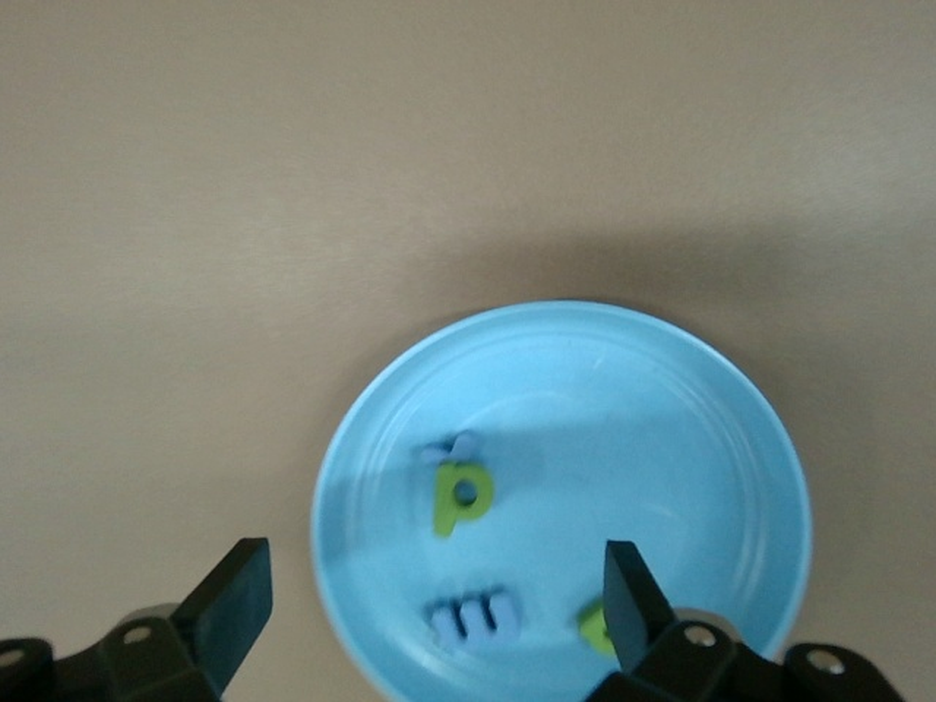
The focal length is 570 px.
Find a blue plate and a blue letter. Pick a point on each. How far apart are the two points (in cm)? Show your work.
Blue plate: at (658, 438), depth ≈ 24.1 cm
Blue letter: at (471, 616), depth ≈ 25.4 cm
Gap across the image ≈ 11.4 cm
Depth gap = 25.4 - 24.1 = 1.3 cm
Total distance = sqrt(gap across the image^2 + depth gap^2) = sqrt(11.4^2 + 1.3^2) = 11.5 cm
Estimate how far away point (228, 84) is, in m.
0.231
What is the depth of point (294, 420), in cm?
25.4
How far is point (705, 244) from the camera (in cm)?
23.2
